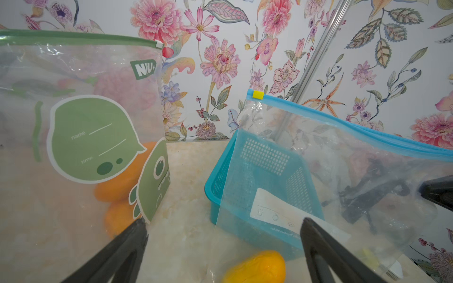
Scanning the image right to left, which of the yellow fruit at x=118, y=219 or the yellow-orange oval fruit at x=263, y=268 would the arm reach last?
(A) the yellow-orange oval fruit
(B) the yellow fruit
Answer:
B
Should the camera swing left or right to bring the yellow fruit at x=118, y=219 toward the centre of the view?
(A) right
(B) left
Answer:
B
